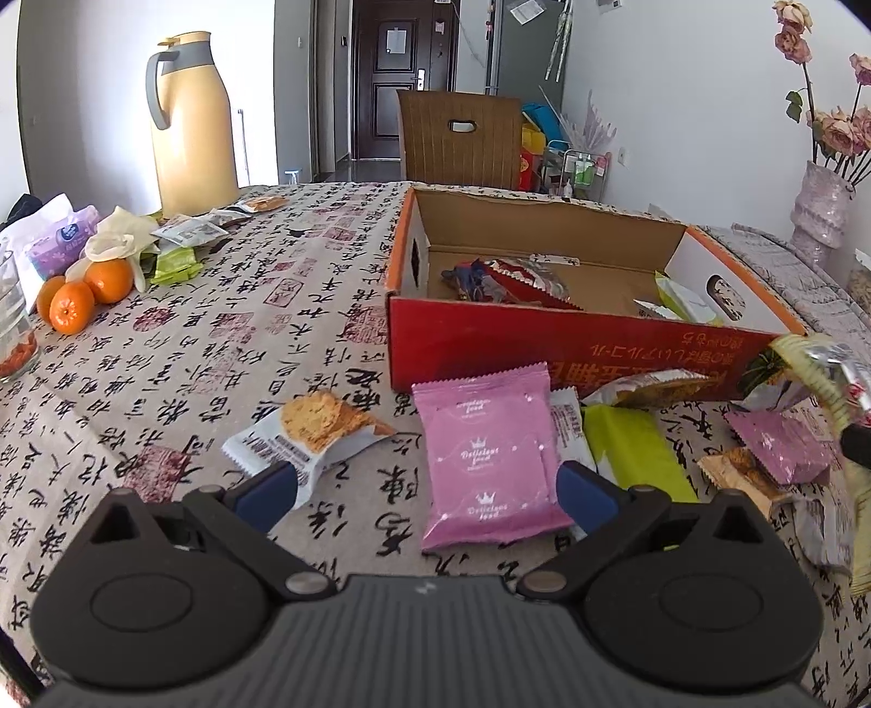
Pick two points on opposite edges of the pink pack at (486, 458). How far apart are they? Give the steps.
Physical span ≈ 6.0 cm
Opposite edges: (429, 467), (554, 448)
Span in pixels = √((554 - 429)² + (467 - 448)²) = 126 px
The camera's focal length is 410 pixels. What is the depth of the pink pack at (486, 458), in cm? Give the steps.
Distance = focal length × physical span / span in pixels = 410 × 6.0 / 126 = 19.5 cm
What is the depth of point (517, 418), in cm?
19.6
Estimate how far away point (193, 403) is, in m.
0.24
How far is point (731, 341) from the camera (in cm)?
21.7
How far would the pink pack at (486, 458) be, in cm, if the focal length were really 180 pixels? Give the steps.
Distance = focal length × physical span / span in pixels = 180 × 6.0 / 126 = 8.6 cm
